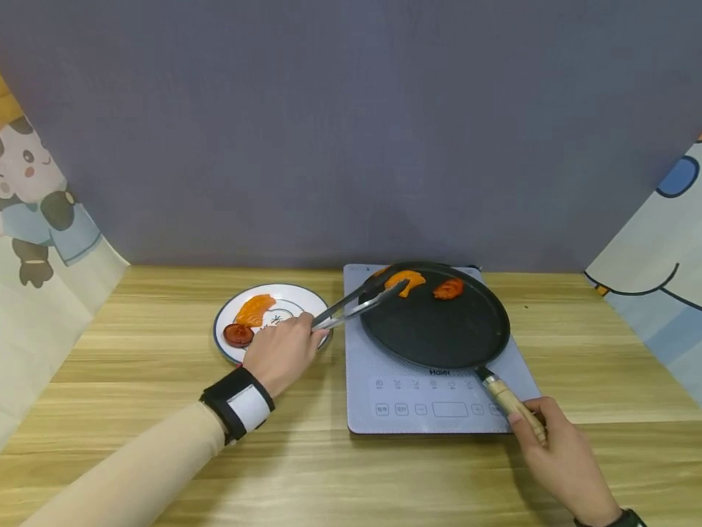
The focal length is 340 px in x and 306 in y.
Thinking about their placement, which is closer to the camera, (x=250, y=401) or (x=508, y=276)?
(x=250, y=401)

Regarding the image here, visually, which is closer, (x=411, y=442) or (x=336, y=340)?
(x=411, y=442)

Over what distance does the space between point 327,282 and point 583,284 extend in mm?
568

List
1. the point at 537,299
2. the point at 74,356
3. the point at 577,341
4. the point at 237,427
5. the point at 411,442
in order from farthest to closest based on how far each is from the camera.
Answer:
the point at 537,299 > the point at 577,341 > the point at 74,356 > the point at 411,442 > the point at 237,427

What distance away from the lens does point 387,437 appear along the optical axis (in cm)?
46.6

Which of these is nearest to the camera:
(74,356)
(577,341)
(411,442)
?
(411,442)

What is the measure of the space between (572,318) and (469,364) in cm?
31.2

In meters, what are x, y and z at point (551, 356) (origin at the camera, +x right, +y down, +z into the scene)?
(0.347, 0.179, 0.592)

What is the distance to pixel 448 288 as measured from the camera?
1.996ft

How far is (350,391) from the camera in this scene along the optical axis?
1.548ft

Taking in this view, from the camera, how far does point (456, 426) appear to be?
1.481 ft

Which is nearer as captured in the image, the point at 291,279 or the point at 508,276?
the point at 291,279

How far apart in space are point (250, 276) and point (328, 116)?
1.242 feet

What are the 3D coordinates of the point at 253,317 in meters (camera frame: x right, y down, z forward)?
(-0.171, 0.107, 0.598)

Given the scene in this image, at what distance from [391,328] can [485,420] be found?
0.624 feet

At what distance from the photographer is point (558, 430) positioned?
1.258 ft

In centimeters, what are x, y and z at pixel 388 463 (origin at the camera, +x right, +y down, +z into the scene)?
(4.7, 28.6, 44.0)

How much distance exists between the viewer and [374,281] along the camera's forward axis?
1.951 ft

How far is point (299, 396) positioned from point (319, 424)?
0.06 m

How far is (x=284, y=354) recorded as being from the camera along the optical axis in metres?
0.41

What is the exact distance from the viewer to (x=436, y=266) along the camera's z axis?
2.250 feet

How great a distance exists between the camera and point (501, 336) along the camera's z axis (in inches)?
21.91

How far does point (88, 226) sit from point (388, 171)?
1.670 feet
